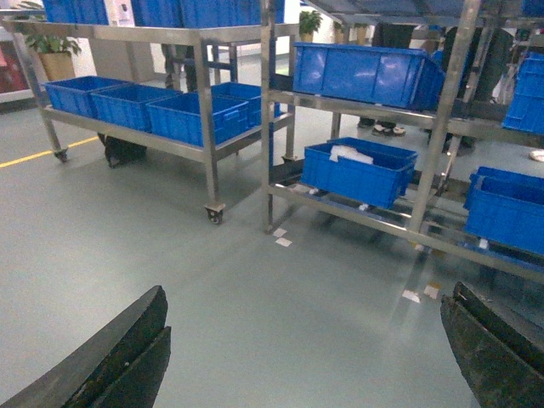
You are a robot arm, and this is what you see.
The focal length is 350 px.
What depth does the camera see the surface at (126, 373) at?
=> Approximately 3.1 in.
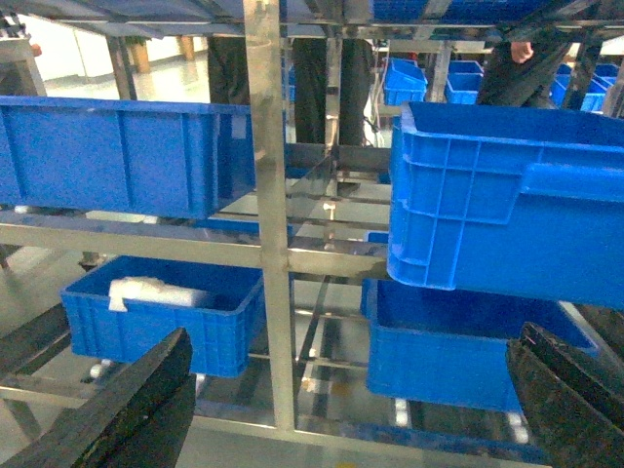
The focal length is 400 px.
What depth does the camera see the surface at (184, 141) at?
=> Approximately 22.7 in.
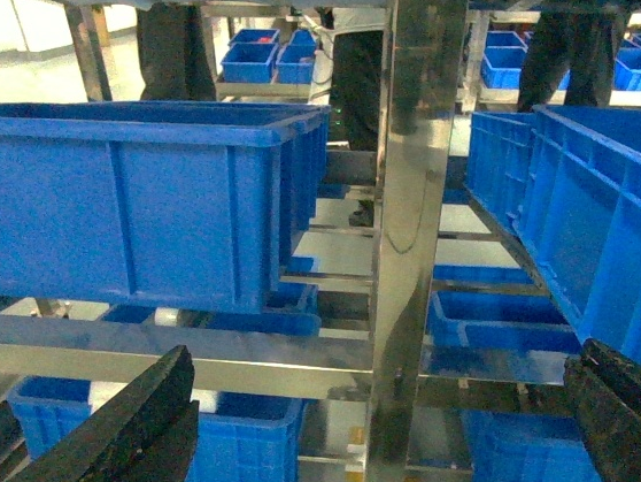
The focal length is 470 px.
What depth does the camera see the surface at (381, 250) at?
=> Approximately 13.0 in.
